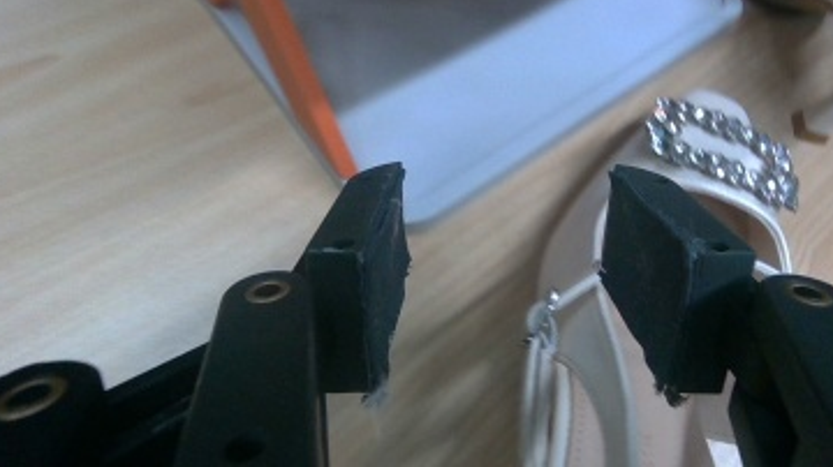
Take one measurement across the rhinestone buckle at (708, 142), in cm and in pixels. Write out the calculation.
Physical size: about 5.8 cm
Opposite edges: (650, 118), (797, 181)
Apparent size = sqrt((797 - 650)^2 + (181 - 118)^2) = 160 px
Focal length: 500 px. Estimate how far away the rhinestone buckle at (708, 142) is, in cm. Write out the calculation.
Depth = focal length * physical size / apparent size = 500 * 5.8 / 160 = 18.1 cm
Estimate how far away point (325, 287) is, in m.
0.074
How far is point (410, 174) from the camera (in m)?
0.203
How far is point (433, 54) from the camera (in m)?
0.234
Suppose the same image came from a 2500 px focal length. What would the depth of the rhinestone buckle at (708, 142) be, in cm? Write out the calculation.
Depth = focal length * physical size / apparent size = 2500 * 5.8 / 160 = 90.6 cm
